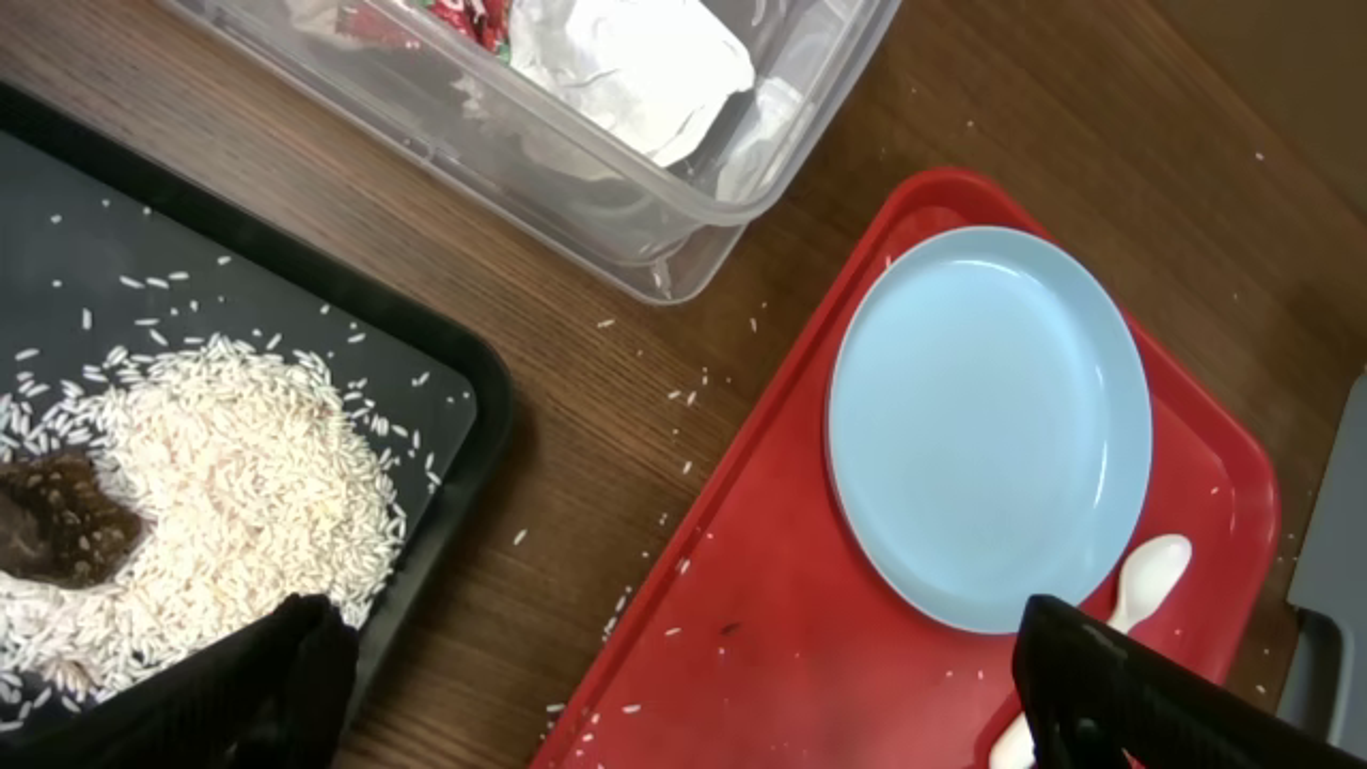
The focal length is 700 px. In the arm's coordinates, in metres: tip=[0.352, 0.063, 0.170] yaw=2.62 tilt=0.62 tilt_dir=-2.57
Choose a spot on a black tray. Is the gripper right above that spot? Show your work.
Black tray: pixel (462, 406)
Spot straight below the gripper: (533, 512)
Offset right in the image ≈ -0.027 m
Offset up in the image ≈ 0.040 m
Image right, in the arm's axes = (cos(yaw), sin(yaw)) = (cos(2.62), sin(2.62)) = (-0.867, 0.498)
Image up, in the arm's axes = (-sin(yaw), cos(yaw)) = (-0.498, -0.867)
Move = offset right × image right + offset up × image up = -0.027 × (-0.867, 0.498) + 0.040 × (-0.498, -0.867) = (0.003, -0.048) m
New position = tip + move = (0.352, 0.063) + (0.003, -0.048) = (0.355, 0.015) m
Distance to move = √(0.003² + (-0.048)²) = 0.048 m
Lined up (within 0.02 m)? 0.048 ≥ 0.02, so no
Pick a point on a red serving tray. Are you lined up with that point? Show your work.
Red serving tray: pixel (812, 639)
Spot straight below the gripper: (533, 512)
Offset right in the image ≈ 0.119 m
Offset up in the image ≈ -0.057 m
Image right, in the arm's axes = (cos(yaw), sin(yaw)) = (cos(2.62), sin(2.62)) = (-0.867, 0.498)
Image up, in the arm's axes = (-sin(yaw), cos(yaw)) = (-0.498, -0.867)
Move = offset right × image right + offset up × image up = 0.119 × (-0.867, 0.498) + (-0.057) × (-0.498, -0.867) = (-0.075, 0.109) m
New position = tip + move = (0.352, 0.063) + (-0.075, 0.109) = (0.277, 0.172) m
Distance to move = √((-0.075)² + 0.109²) = 0.132 m
Lined up (within 0.02 m)? 0.132 ≥ 0.02, so no
